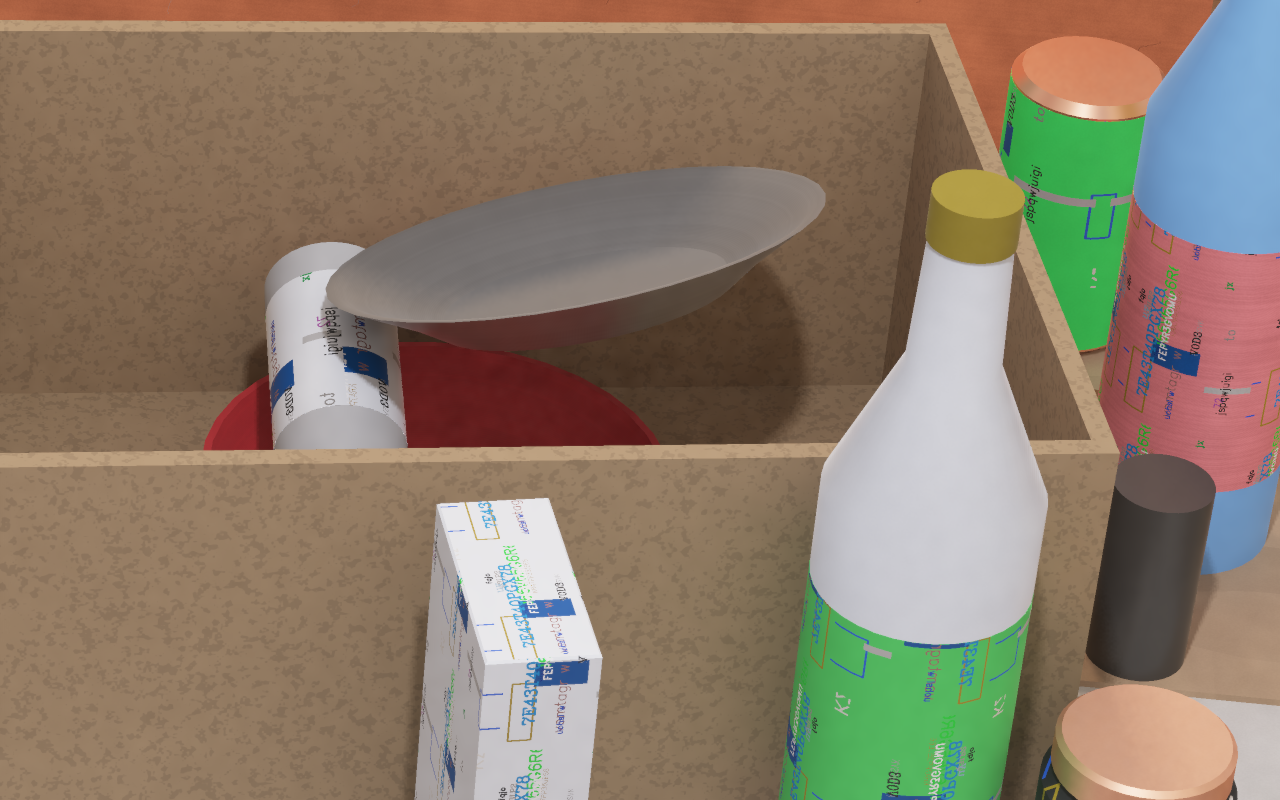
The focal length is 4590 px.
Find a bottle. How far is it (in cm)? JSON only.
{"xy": [925, 541], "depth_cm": 149.4}
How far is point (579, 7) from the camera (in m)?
2.315
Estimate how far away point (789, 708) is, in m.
1.619
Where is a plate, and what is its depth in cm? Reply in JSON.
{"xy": [578, 257], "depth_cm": 177.0}
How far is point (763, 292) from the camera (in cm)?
187.2
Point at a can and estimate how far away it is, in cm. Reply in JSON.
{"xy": [1078, 165], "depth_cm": 188.7}
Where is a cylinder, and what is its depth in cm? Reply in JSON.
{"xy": [1150, 567], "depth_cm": 172.6}
